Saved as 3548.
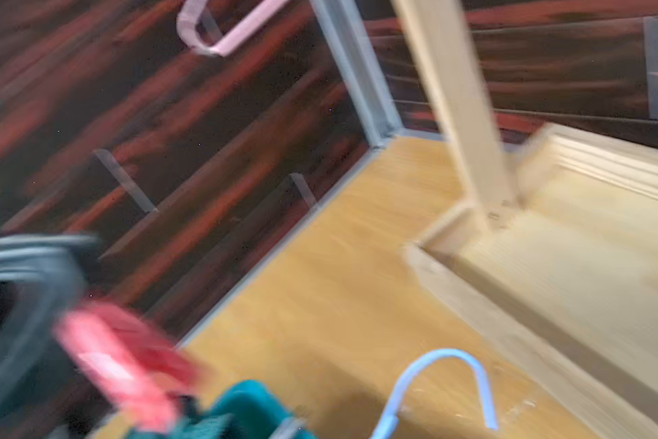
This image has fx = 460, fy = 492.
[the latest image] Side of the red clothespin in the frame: left.
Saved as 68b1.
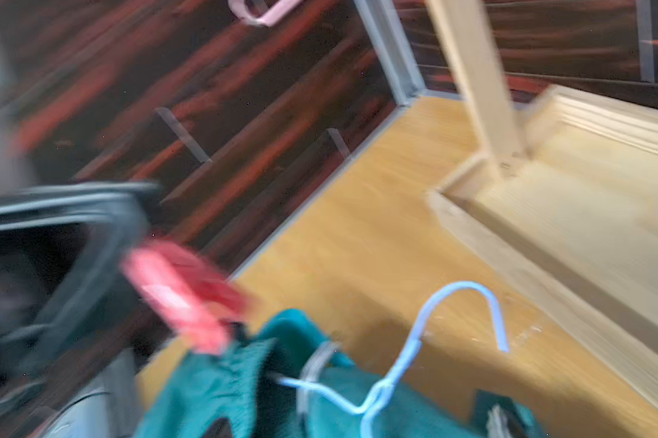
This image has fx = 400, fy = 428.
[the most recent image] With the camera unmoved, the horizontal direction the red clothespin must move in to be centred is right.
